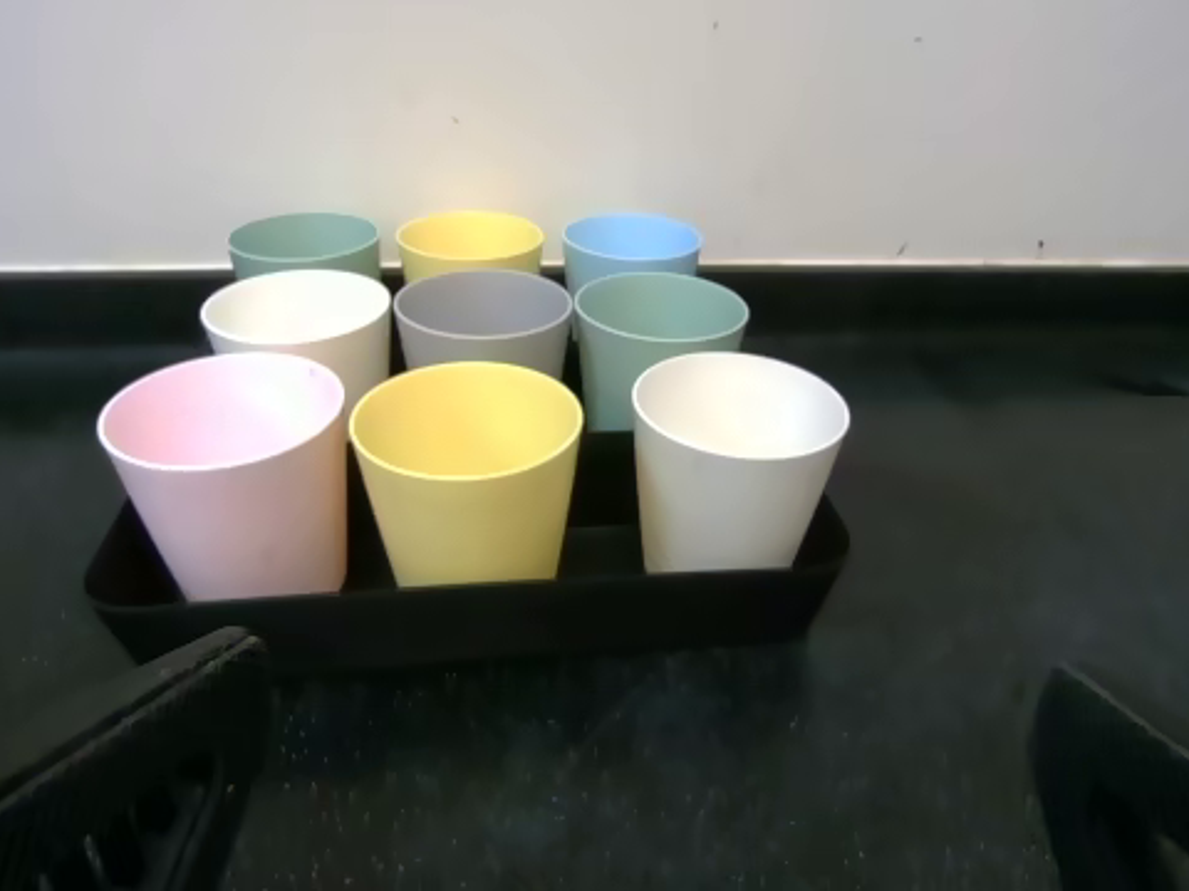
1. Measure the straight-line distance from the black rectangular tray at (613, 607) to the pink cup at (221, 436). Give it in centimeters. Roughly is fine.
roughly 15 cm
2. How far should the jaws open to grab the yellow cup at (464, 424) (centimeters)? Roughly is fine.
roughly 7 cm
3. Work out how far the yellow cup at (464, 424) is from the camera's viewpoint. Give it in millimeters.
roughly 303 mm
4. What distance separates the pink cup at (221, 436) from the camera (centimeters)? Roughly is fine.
roughly 29 cm
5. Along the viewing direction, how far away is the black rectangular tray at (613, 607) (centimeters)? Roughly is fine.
roughly 28 cm
